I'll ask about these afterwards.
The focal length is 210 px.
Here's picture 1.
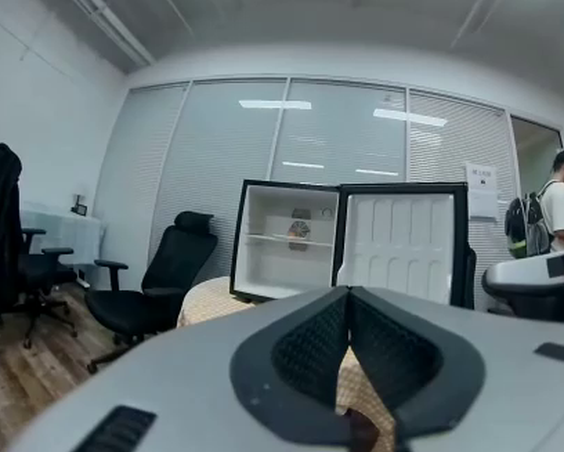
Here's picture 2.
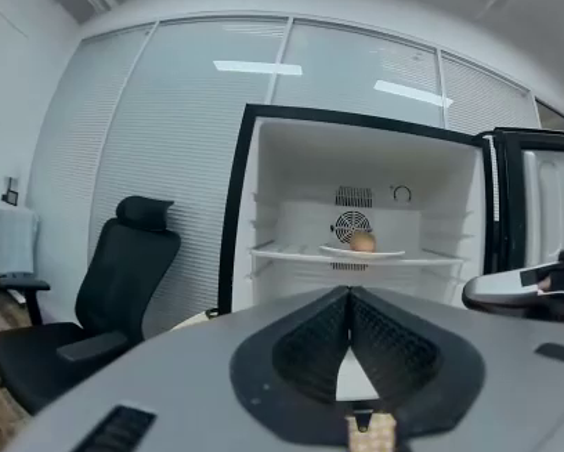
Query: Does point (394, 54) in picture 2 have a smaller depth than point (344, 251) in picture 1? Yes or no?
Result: No
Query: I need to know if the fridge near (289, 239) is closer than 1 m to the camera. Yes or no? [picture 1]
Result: Yes
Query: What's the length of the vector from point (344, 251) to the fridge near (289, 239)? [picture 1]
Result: Roughly 0.242 m
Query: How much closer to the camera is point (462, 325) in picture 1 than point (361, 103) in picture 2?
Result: 0.929 m
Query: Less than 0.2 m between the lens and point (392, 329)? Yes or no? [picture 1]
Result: Yes
